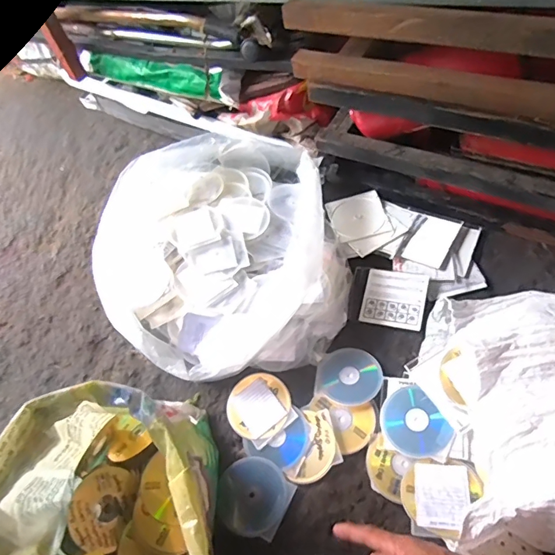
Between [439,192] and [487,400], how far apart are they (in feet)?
1.587

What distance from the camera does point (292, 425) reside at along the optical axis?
0.802 meters

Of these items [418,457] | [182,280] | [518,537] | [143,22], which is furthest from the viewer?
[143,22]

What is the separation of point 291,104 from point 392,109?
28.1 cm

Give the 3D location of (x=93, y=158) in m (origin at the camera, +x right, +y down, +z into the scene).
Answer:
(-0.528, -0.341, 1.290)

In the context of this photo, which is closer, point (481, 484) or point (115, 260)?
point (481, 484)

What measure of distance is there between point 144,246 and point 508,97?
0.726 metres

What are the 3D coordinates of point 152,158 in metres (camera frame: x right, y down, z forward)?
(-0.282, -0.269, 1.014)

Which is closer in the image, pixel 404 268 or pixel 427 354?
pixel 427 354

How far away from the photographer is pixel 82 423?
732 millimetres

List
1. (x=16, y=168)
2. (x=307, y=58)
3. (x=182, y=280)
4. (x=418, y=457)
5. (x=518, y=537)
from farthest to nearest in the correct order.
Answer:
1. (x=16, y=168)
2. (x=182, y=280)
3. (x=307, y=58)
4. (x=418, y=457)
5. (x=518, y=537)

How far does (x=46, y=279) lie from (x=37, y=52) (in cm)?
81.9

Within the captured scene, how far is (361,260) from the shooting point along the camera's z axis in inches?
38.32

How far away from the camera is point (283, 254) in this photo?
3.134ft

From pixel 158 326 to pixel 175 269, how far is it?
0.412 feet

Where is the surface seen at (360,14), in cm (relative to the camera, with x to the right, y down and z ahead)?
(13.2, -41.9, 71.6)

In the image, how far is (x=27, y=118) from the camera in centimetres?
140.9

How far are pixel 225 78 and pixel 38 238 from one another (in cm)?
61.5

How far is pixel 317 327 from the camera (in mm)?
882

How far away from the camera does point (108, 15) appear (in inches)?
41.96

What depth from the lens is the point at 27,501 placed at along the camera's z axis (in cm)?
66.2

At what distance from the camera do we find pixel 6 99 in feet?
4.850

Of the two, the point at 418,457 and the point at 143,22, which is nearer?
the point at 418,457
